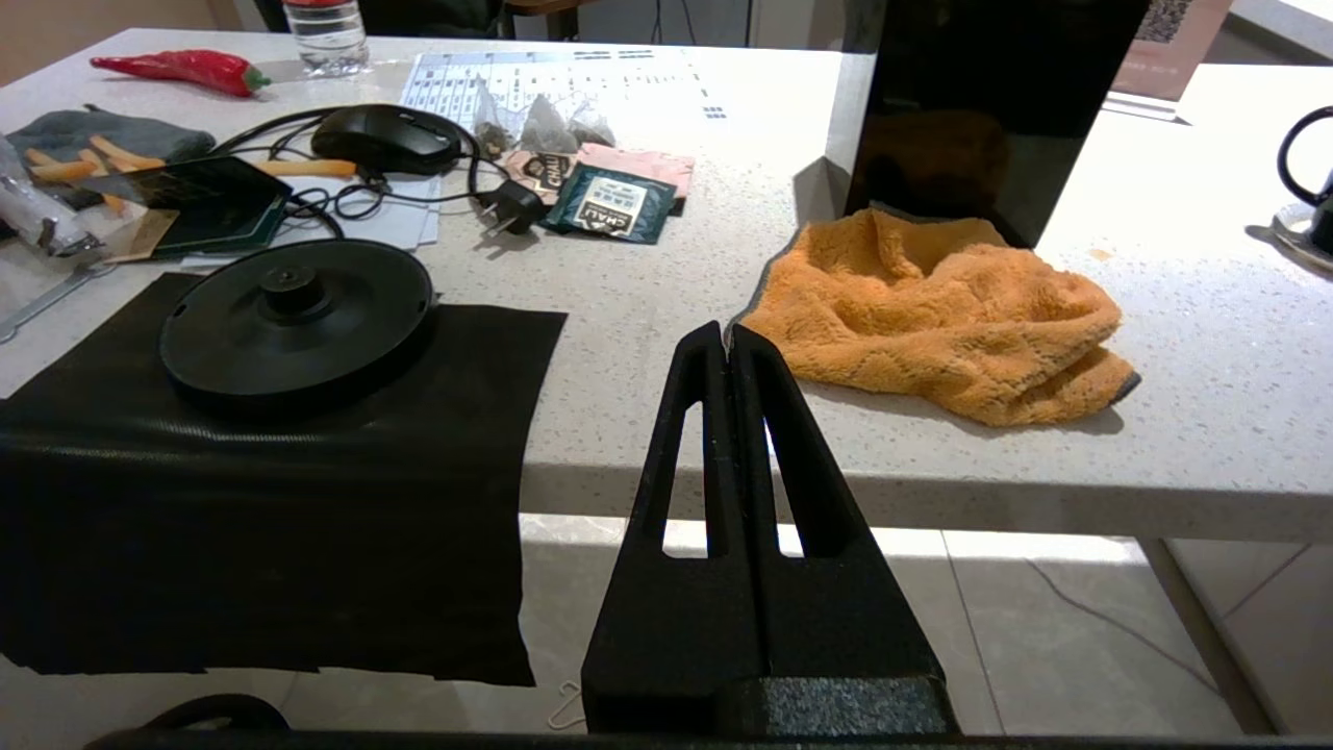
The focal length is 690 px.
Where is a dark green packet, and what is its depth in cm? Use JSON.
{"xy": [612, 204], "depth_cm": 46.9}
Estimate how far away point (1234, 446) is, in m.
0.330
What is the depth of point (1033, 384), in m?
0.331
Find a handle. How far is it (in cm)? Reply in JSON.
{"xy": [1298, 191], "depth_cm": 46.6}
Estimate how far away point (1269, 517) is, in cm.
31.9
